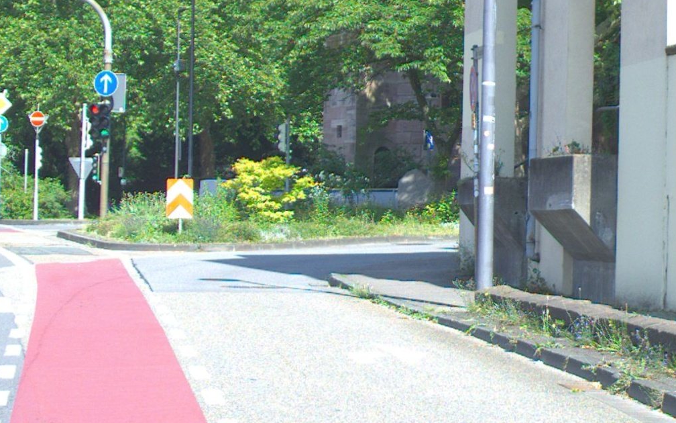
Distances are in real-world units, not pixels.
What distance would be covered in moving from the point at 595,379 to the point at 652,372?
1.45m

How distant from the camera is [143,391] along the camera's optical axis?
16.4 meters

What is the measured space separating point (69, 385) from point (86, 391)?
0.53 metres

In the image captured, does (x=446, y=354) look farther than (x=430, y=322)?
No

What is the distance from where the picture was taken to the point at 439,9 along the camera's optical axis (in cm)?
4872

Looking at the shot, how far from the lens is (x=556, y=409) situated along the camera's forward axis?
15.1 meters

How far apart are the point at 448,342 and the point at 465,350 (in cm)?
76

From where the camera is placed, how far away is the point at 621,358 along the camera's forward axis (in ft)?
59.9

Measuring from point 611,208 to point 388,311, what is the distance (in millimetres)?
2765

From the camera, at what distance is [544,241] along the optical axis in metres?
29.3

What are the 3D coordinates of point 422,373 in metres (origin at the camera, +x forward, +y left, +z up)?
(17.99, -0.66, -1.26)

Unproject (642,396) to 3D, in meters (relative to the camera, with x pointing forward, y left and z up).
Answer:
(15.96, -2.12, -1.28)

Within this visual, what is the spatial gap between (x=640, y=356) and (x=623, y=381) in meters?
1.33

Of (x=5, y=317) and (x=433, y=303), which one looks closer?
(x=5, y=317)

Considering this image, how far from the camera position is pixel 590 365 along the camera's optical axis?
58.9ft

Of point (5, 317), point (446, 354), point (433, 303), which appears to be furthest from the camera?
point (433, 303)

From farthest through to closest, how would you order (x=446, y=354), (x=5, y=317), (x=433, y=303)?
(x=433, y=303) → (x=5, y=317) → (x=446, y=354)

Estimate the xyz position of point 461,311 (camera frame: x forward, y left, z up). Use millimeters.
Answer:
(24665, -1322, -1071)

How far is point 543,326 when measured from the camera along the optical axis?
21740 millimetres

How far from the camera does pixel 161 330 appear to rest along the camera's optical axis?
72.1ft

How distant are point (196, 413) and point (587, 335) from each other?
5793mm

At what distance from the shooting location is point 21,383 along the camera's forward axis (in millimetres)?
16916
